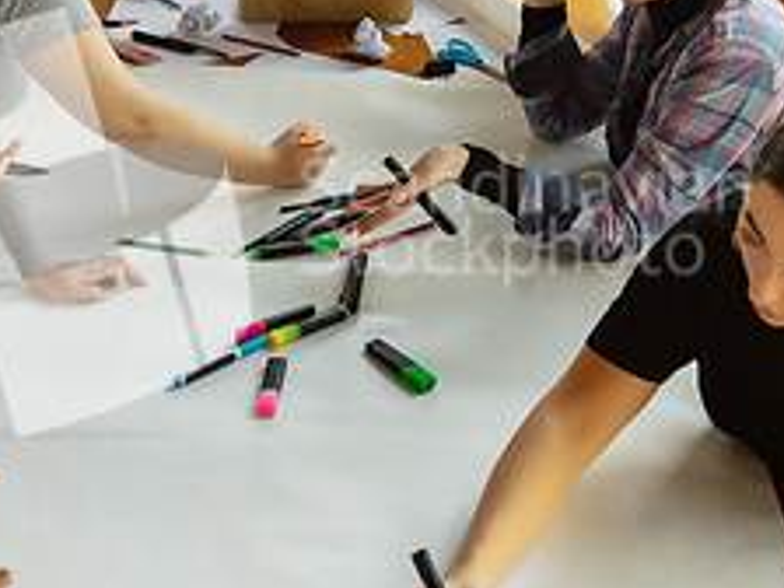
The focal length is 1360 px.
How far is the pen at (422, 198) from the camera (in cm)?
152.0
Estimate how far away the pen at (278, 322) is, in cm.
131.9
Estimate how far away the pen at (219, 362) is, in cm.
127.0
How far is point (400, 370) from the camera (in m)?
1.25
